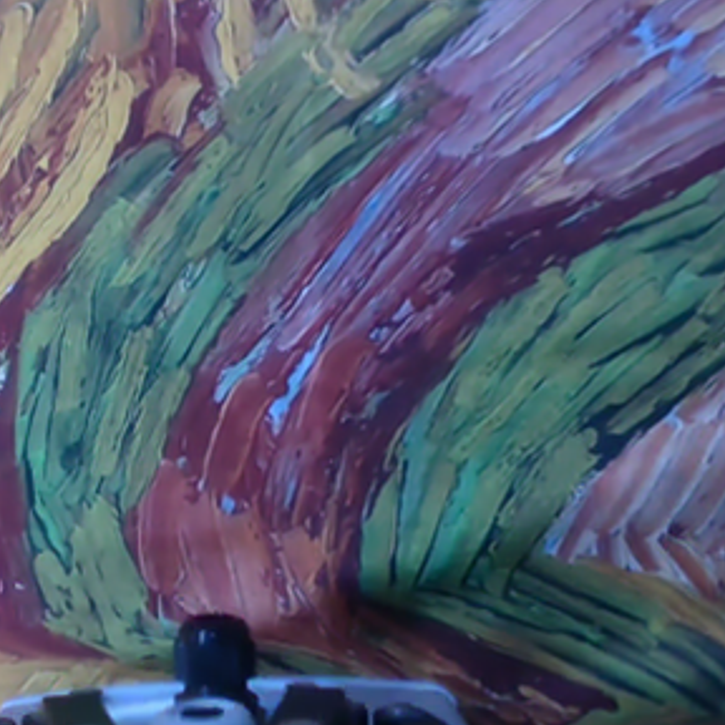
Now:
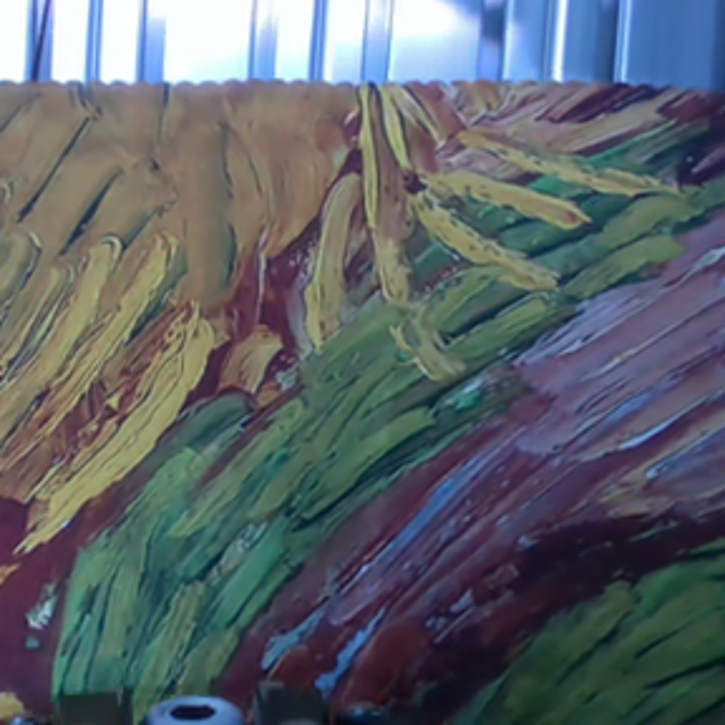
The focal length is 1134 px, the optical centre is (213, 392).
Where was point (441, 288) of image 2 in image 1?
[347, 8]
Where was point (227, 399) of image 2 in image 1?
[154, 145]
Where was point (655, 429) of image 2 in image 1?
[568, 115]
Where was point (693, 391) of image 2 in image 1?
[600, 74]
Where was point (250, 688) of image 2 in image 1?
[206, 420]
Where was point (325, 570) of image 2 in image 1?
[267, 298]
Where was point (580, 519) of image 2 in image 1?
[507, 213]
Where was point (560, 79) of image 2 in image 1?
out of view
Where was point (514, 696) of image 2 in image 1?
[464, 394]
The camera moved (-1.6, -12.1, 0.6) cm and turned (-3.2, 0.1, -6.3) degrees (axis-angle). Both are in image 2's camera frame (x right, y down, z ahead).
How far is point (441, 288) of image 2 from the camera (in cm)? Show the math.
Same point in image 1: (347, 8)
Lens distortion: small
Without the rotation = (347, 8) rotated by (3.2, -0.1, 6.3) degrees = (393, -46)
Shift in y = -46 − 288 = -334 px
Pixels from centre = -46 − 392 = -438 px
Depth = (focal length × move down − pixels from centre × move ahead) ÷ shift = (1134 × (-12.1) − (-438) × 0.6) ÷ (-334) = (-13721.4 − (-262.8)) ÷ (-334) = -13458.6 ÷ (-334) = 40.3 cm
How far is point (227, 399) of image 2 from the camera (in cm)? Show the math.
Same point in image 1: (154, 145)
Lens distortion: small
Without the rotation = (154, 145) rotated by (3.2, -0.1, 6.3) degrees = (183, 73)
Shift in y = 73 − 399 = -326 px
Pixels from centre = 73 − 392 = -319 px
Depth = (focal length × move down − pixels from centre × move ahead) ÷ shift = (1134 × (-12.1) − (-319) × 0.6) ÷ (-326) = (-13721.4 − (-191.4)) ÷ (-326) = -13530 ÷ (-326) = 41.5 cm
